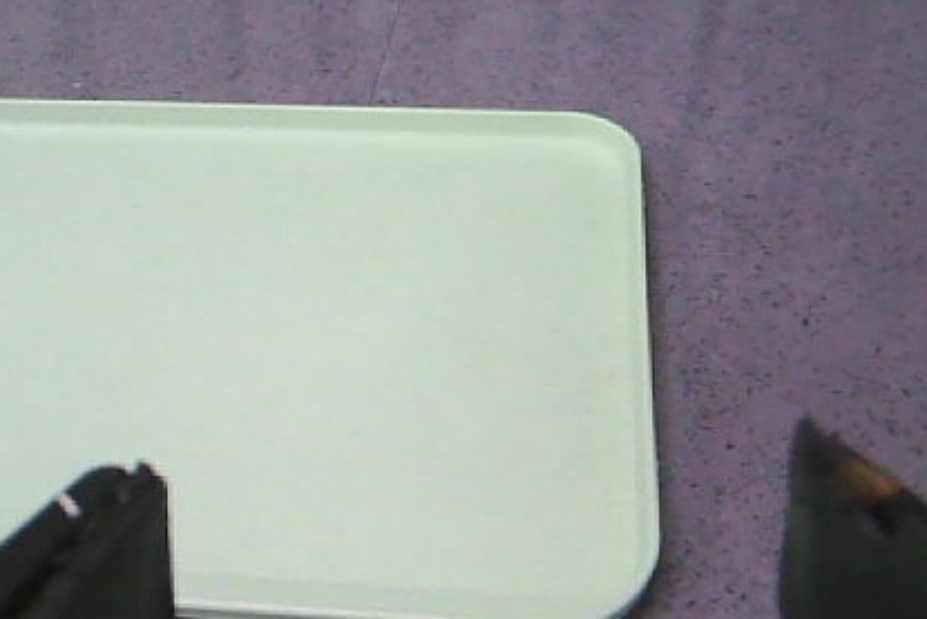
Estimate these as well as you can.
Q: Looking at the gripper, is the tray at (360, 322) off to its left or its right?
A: Left
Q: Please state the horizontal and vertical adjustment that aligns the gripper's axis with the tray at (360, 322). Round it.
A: 4cm left / 10cm down
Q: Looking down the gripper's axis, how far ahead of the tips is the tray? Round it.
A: About 27cm
